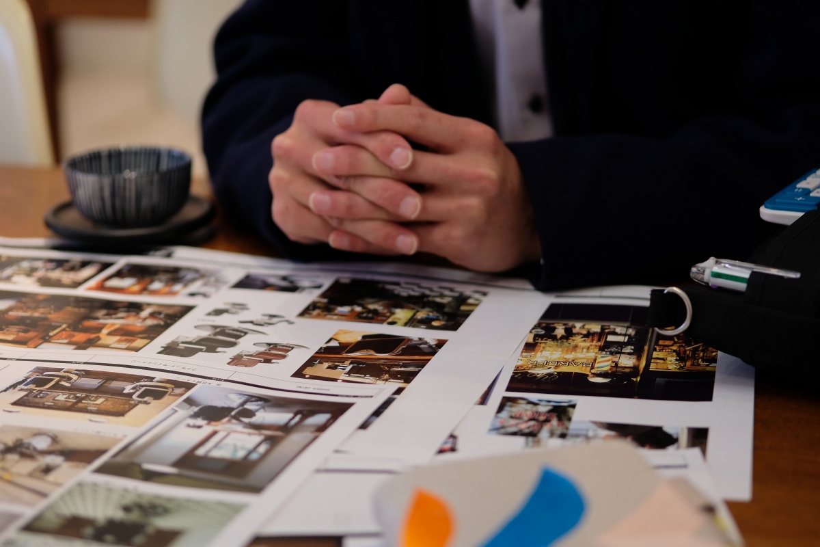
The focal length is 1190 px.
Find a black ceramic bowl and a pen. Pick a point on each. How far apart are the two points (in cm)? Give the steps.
Black ceramic bowl: pixel (128, 185), depth ≈ 87.5 cm
Pen: pixel (733, 273), depth ≈ 65.2 cm
Difference across the image ≈ 38.8 cm
Depth difference = 87.5 - 65.2 = 22.3 cm
Distance = √(difference across the image² + depth difference²) = √(38.8² + 22.3²) = 44.8 cm
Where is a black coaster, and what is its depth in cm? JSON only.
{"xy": [141, 236], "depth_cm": 88.0}
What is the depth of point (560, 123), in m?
1.00
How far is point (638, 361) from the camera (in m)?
0.69
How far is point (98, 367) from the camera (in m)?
0.69
